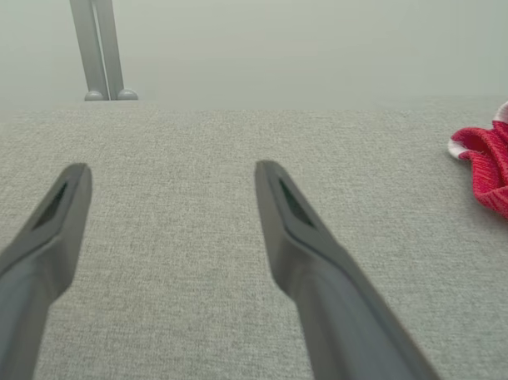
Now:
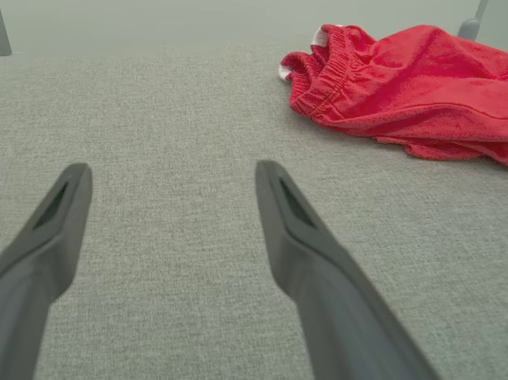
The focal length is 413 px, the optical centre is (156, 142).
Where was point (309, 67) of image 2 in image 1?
[496, 150]
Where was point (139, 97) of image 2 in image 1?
[285, 166]
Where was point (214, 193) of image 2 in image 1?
[395, 304]
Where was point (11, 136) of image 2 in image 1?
[152, 201]
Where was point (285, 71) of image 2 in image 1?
[457, 148]
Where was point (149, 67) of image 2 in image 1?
[289, 128]
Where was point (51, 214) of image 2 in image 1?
on the gripper
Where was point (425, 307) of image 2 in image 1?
out of view
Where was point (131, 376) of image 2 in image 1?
out of view
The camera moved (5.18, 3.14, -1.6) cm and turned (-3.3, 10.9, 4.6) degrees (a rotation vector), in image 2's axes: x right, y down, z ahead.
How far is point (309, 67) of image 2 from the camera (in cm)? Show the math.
In image 1: (496, 150)
Lens distortion: too large to triangulate
Depth ≈ 32.8 cm
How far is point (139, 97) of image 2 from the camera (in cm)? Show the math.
In image 1: (285, 166)
Lens distortion: small
Corrected for the turn = (285, 166) rotated by (3.3, -10.9, -4.6) degrees = (203, 135)
Shift in x = 203 - 139 = 64 px
Pixels from centre = 203 - 156 = 47 px
Depth = (focal length · move right - pixels from centre · move ahead) / shift = (413 · 5.18 - 47 · (-1.6)) / 64 = (2139.34 - (-75.2)) / 64 = 2214.54 / 64 = 34.6 cm
